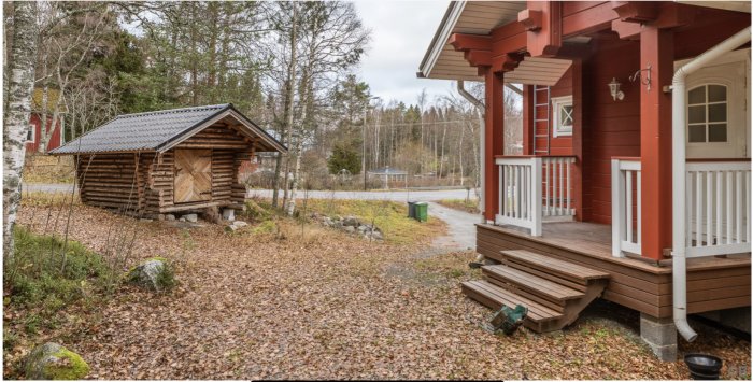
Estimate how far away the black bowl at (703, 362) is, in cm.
378.7
